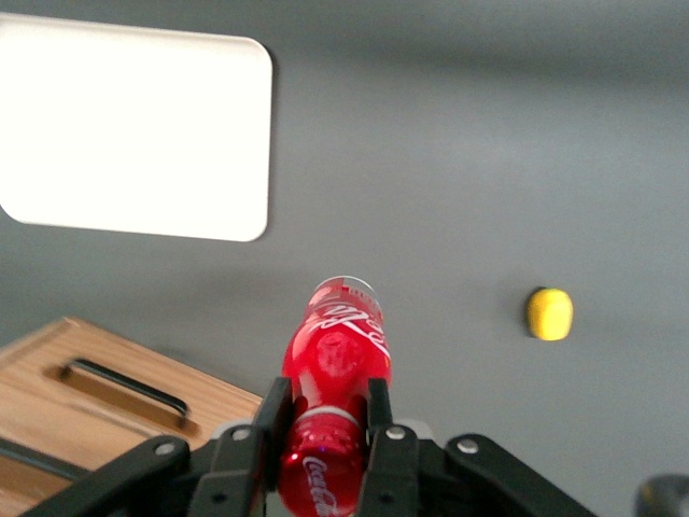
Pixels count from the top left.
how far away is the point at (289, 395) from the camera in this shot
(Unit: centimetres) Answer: 14.4 cm
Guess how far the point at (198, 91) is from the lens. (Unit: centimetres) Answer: 54.7 cm
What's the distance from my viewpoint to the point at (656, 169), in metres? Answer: 0.575 m
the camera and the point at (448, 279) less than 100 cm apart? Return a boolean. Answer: true
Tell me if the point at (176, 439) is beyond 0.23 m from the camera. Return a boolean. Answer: false
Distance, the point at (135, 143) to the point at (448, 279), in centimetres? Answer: 48.2 cm
